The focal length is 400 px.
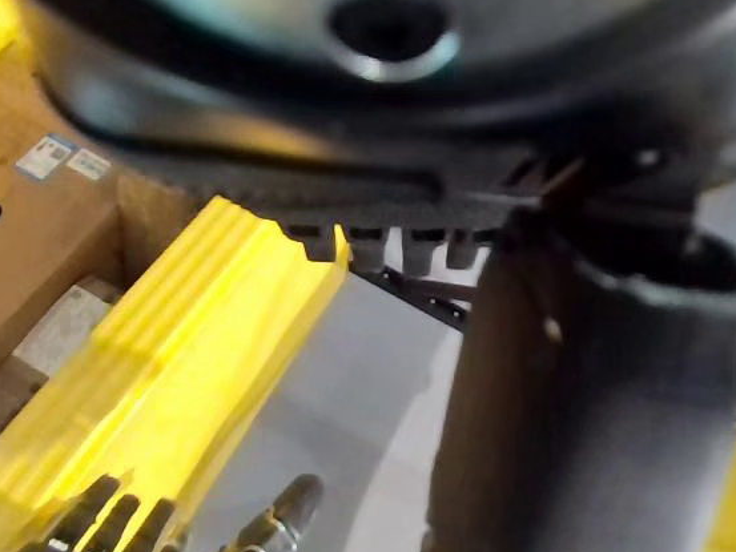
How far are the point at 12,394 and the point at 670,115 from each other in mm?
570

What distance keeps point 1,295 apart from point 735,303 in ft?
1.91

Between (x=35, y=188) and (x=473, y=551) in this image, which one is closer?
(x=473, y=551)

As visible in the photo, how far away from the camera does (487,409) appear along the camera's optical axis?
0.195 ft

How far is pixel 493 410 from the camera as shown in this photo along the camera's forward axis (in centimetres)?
5.8

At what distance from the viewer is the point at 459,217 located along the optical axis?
6.9 cm

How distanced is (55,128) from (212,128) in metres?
0.60

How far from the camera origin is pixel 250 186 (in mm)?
65

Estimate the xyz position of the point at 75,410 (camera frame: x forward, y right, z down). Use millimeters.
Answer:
(243, -173, 80)

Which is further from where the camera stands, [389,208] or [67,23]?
[389,208]

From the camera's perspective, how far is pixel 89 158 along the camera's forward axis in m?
0.50

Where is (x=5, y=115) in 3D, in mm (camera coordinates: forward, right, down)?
(515, -432, -191)

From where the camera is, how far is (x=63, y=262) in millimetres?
462

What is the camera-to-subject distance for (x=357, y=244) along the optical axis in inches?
3.83

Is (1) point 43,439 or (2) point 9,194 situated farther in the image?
(2) point 9,194

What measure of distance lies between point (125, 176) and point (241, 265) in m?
0.27

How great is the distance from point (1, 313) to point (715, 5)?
574mm

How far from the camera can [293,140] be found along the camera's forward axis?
5.4 centimetres

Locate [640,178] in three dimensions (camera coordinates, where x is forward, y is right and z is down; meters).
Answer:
(0.050, 0.035, -0.013)

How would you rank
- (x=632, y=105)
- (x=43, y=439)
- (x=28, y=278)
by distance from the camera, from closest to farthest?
(x=632, y=105)
(x=43, y=439)
(x=28, y=278)

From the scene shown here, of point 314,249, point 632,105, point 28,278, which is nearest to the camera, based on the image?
point 632,105

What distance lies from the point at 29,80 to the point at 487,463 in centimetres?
69.9

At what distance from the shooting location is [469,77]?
4.6 cm
